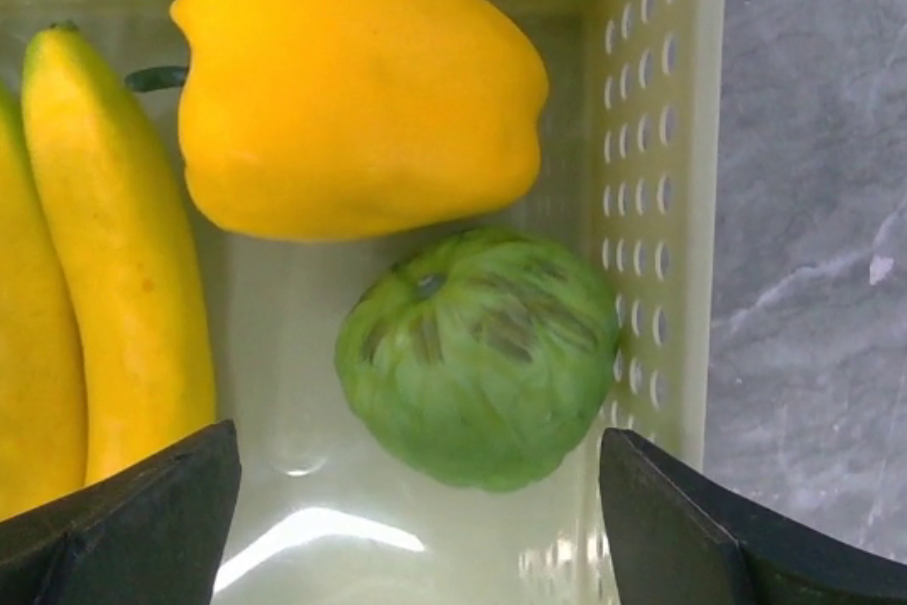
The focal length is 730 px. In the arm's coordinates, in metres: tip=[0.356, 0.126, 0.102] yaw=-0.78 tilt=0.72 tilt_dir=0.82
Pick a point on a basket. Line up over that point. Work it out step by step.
Basket: at (656, 205)
Where the gripper would land: (425, 421)
Offset right in the image ≈ 0.053 m
Offset up in the image ≈ 0.049 m
Image right, in the arm's axes = (cos(yaw), sin(yaw)) = (cos(-0.78), sin(-0.78)) = (0.711, -0.703)
Image up, in the arm's axes = (-sin(yaw), cos(yaw)) = (0.703, 0.711)
Move = offset right × image right + offset up × image up = 0.053 × (0.711, -0.703) + 0.049 × (0.703, 0.711) = (0.072, -0.002) m
New position = tip + move = (0.356, 0.126) + (0.072, -0.002) = (0.428, 0.124) m
Length of the move = √(0.072² + (-0.002)²) = 0.072 m
Already lined up (within 0.02 m)? 0.072 ≥ 0.02, so no
